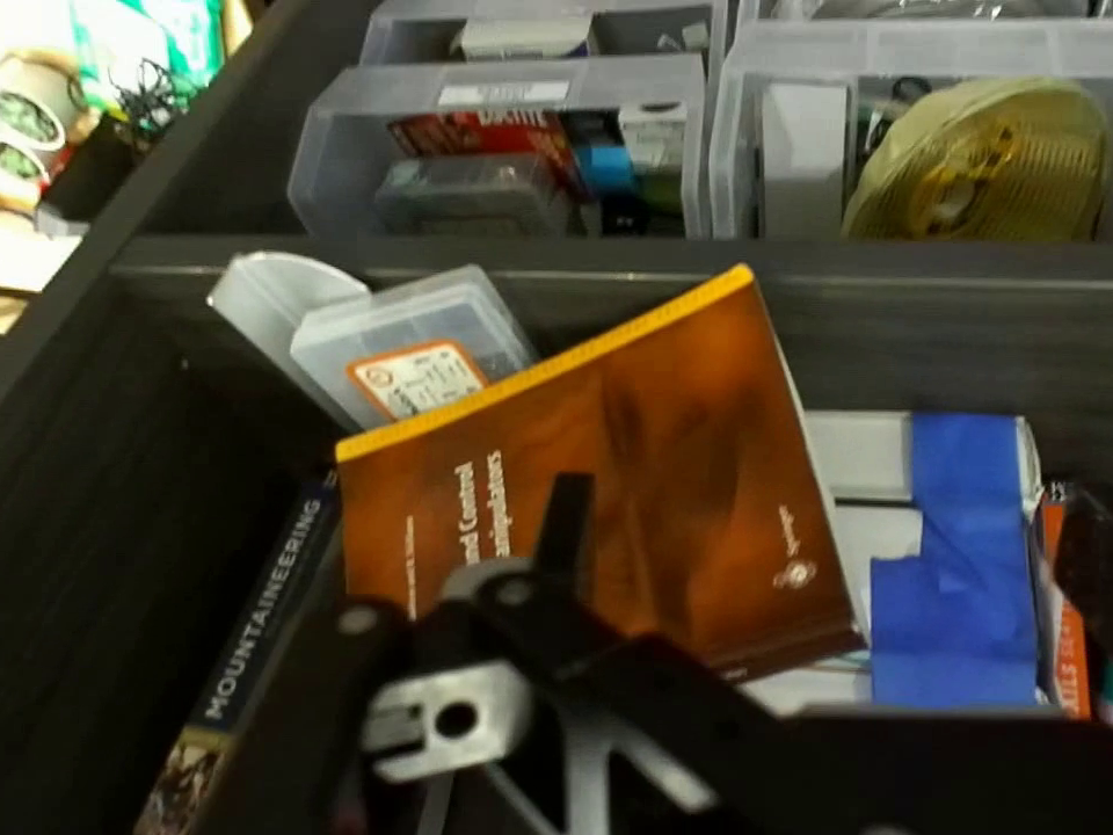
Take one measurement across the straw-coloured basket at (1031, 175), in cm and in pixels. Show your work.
Physical size ≈ 14.9 cm
Edges: (871, 157), (1107, 161)
Apparent size = √((1107 − 871)² + (161 − 157)²) = 236 px
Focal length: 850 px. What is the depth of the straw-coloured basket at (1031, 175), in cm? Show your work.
Depth = focal length × physical size / apparent size = 850 × 14.9 / 236 = 53.7 cm
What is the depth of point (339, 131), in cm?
57.0
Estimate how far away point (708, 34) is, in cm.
60.6
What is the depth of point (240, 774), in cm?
8.2
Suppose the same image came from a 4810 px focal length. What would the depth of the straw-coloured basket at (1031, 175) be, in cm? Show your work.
Depth = focal length × physical size / apparent size = 4810 × 14.9 / 236 = 303.7 cm
